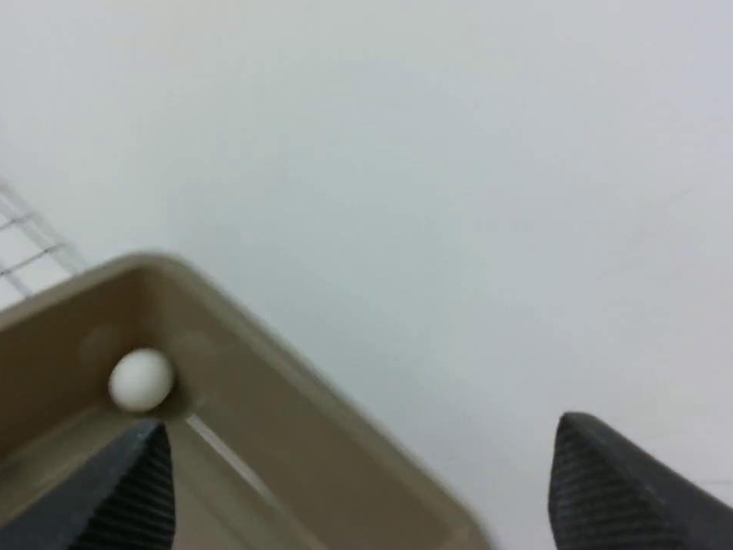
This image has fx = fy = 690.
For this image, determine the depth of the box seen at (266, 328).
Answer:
Its depth is about 458 millimetres.
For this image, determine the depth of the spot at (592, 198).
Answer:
Its depth is about 266 millimetres.
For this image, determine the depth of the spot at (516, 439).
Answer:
Its depth is about 351 millimetres.
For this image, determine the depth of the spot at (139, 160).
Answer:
Its depth is about 459 millimetres.
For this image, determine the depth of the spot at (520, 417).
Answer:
Its depth is about 342 millimetres.
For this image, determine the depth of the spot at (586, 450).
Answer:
Its depth is about 104 millimetres.
